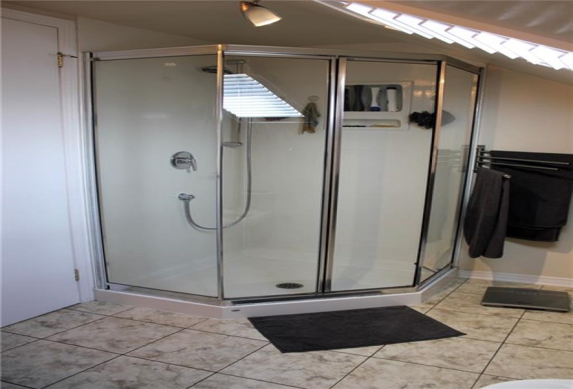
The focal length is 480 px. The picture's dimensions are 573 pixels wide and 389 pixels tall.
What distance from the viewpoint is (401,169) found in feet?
11.7

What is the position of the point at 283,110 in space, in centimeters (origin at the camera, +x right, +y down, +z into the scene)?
(-2, -58, 334)

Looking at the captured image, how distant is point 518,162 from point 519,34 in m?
2.48

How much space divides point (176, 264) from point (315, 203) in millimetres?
1102

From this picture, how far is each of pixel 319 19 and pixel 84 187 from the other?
74.8 inches

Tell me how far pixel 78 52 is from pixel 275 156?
1457mm

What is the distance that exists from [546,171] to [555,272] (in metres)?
0.85

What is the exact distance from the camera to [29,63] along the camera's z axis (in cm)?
285

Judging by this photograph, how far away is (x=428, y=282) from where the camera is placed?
3588mm

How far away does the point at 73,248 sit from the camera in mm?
3225

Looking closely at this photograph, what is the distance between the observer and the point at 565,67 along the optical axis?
2.36 metres

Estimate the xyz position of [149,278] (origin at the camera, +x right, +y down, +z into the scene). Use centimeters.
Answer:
(-96, 59, 340)

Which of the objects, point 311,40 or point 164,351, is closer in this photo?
point 164,351

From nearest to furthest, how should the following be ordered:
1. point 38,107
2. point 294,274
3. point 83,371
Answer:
point 83,371, point 38,107, point 294,274

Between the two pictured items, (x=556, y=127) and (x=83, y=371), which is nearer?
(x=83, y=371)

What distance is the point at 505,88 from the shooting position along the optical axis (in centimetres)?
378

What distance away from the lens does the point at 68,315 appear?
309cm

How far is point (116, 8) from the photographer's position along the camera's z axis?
9.35 feet

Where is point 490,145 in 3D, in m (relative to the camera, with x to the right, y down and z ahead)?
(1.64, -0.39, 3.88)

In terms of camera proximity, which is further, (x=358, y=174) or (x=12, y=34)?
(x=358, y=174)

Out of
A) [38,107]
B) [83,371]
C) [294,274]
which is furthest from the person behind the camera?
[294,274]

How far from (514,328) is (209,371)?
188cm

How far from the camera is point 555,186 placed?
3.64 meters
